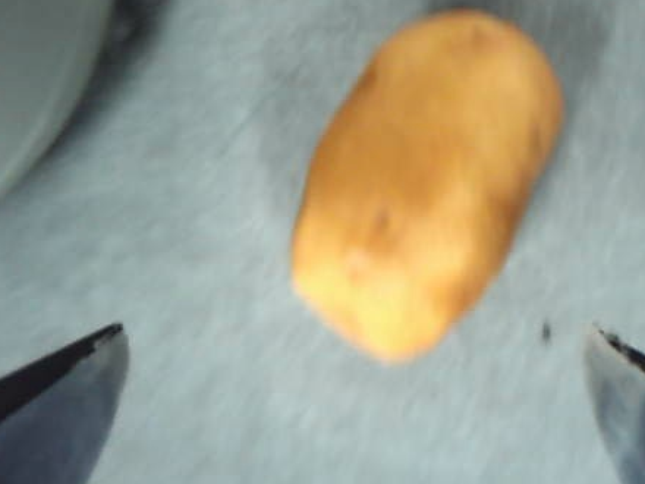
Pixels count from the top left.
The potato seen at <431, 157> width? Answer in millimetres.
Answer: 57 millimetres
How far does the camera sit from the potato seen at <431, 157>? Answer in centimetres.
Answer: 16.0 centimetres
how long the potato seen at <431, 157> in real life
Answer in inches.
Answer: 3.6 inches
